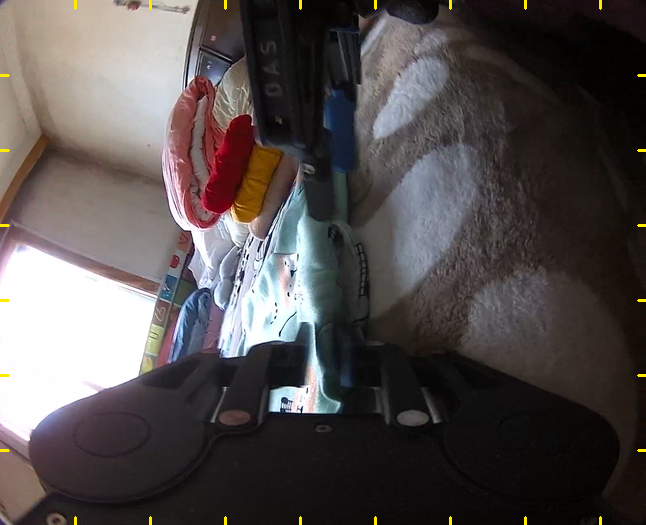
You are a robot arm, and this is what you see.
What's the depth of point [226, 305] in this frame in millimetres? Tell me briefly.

Depth: 1130 mm.

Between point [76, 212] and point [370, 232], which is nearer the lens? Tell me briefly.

Point [370, 232] is closer.

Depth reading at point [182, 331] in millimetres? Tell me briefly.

Close to 1266 mm.

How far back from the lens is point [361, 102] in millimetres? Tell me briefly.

Roughly 272 mm from the viewpoint.

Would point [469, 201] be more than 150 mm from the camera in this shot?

No

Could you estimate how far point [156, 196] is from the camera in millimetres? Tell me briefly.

About 1852 mm from the camera.

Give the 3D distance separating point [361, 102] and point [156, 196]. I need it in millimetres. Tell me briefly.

About 2024 mm apart.

